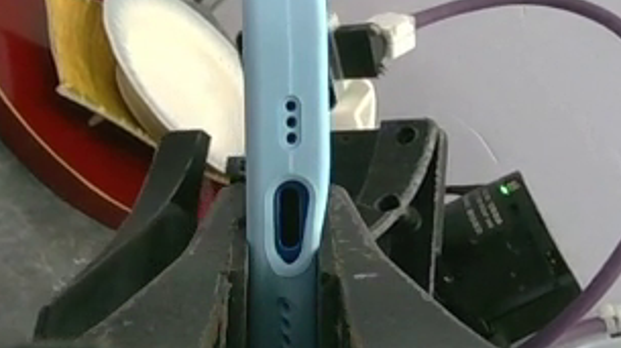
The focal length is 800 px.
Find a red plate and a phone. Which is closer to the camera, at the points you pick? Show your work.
Red plate: pixel (94, 165), depth: about 57.3 cm
Phone: pixel (284, 1), depth: about 12.1 cm
Comparison: 12.1 < 57.3
Closer to the camera: phone
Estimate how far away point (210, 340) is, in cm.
8.1
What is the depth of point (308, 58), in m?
0.120
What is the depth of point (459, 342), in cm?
8.1
